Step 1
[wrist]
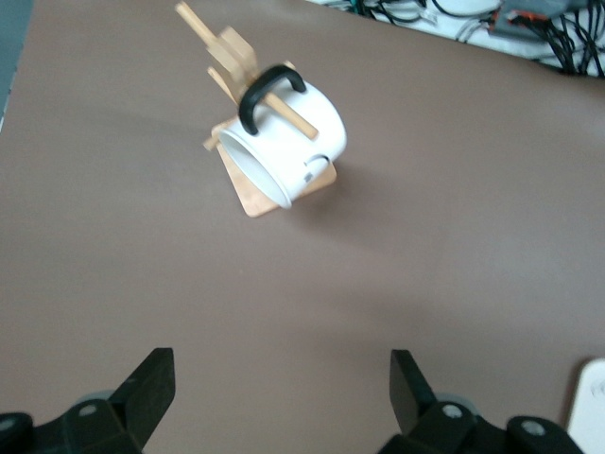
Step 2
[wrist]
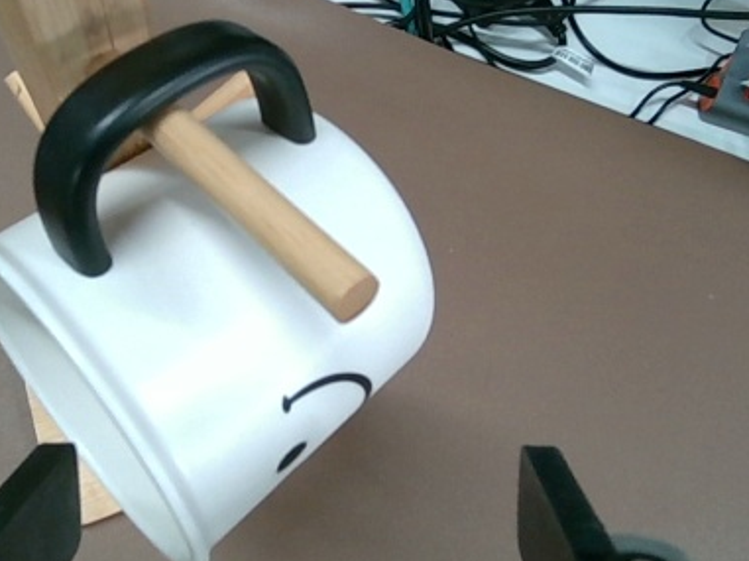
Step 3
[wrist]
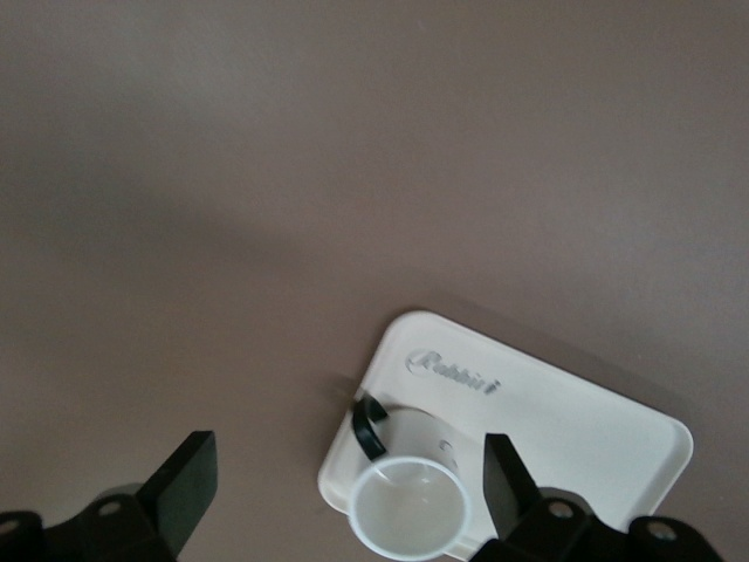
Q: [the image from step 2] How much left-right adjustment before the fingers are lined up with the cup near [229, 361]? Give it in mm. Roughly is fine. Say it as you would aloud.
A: Left fourteen millimetres
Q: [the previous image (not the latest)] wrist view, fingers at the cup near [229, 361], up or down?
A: Up
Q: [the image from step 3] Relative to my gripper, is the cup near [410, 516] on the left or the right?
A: Right
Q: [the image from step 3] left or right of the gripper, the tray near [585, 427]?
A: Right
